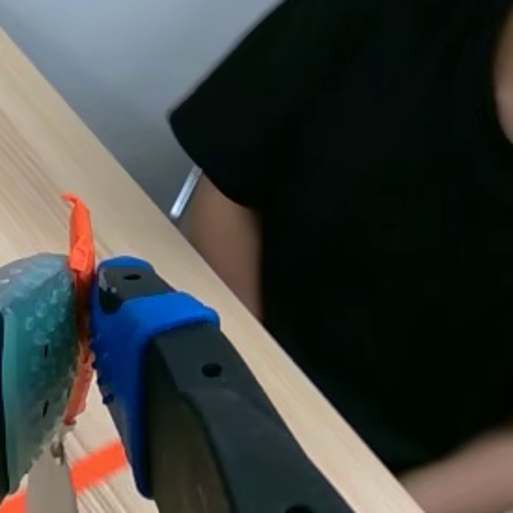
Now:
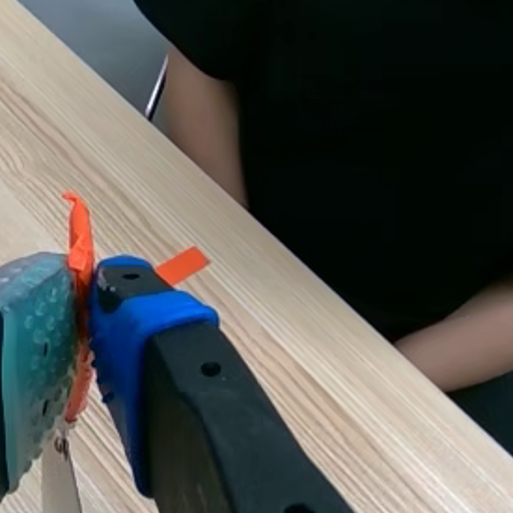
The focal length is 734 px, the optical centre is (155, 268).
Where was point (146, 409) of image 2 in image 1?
on the gripper
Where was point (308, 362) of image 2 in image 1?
hidden
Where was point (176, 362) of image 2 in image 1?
on the gripper
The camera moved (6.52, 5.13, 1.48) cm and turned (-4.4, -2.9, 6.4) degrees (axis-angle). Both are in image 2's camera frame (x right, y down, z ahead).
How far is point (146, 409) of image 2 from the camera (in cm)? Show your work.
Same point in image 1: it moves with the camera, so can't triangulate
Estimated depth ≈ 10.3 cm
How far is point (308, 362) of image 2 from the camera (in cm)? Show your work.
Same point in image 1: hidden, so can't triangulate
Estimated depth ≈ 52.4 cm
